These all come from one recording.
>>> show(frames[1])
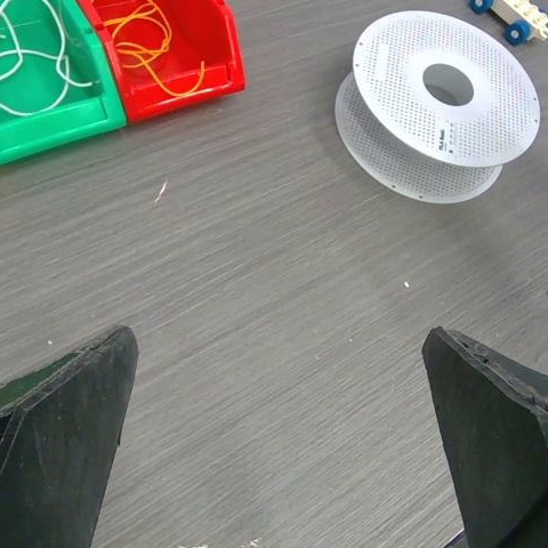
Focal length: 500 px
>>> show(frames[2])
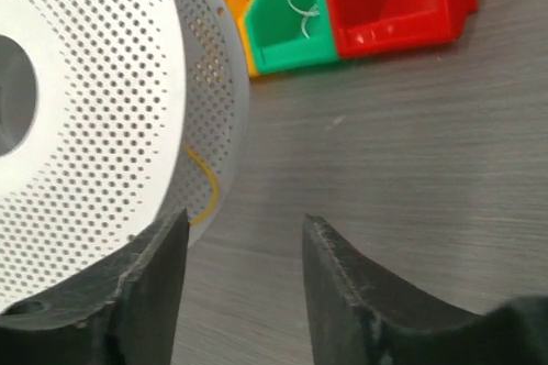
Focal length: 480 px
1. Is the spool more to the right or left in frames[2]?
Left
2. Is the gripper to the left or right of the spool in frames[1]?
Left
